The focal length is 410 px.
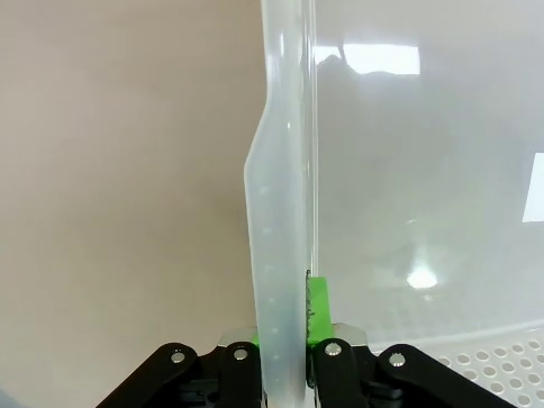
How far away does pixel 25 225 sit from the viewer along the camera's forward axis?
0.865 feet

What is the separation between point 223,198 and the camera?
0.223 meters

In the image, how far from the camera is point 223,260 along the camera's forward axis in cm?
24.0

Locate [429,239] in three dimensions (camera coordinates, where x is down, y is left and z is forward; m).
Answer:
(0.021, -0.092, 0.225)

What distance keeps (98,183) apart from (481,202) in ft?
0.751

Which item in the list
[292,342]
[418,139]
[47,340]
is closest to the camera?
[292,342]

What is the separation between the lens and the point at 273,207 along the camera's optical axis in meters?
0.101

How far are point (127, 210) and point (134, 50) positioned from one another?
0.316 ft

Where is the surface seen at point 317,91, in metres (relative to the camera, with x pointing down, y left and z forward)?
(-0.056, -0.022, 0.196)

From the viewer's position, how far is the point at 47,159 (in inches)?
9.33

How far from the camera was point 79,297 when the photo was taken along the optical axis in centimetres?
27.9

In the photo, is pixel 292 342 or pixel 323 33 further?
pixel 323 33

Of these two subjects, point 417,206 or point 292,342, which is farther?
point 417,206

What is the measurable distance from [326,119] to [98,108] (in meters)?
0.130

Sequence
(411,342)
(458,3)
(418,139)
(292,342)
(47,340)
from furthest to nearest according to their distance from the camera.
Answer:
1. (47,340)
2. (411,342)
3. (418,139)
4. (458,3)
5. (292,342)

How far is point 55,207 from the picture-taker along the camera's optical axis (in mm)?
250

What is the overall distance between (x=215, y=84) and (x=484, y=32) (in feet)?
0.465

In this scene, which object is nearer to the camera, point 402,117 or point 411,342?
point 402,117

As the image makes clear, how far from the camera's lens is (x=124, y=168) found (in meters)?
0.228

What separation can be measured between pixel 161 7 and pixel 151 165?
8.8cm

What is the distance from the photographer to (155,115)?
21.2cm

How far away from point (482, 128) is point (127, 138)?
0.646ft

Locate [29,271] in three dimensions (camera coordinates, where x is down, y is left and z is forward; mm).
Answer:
(54, 192, 281)
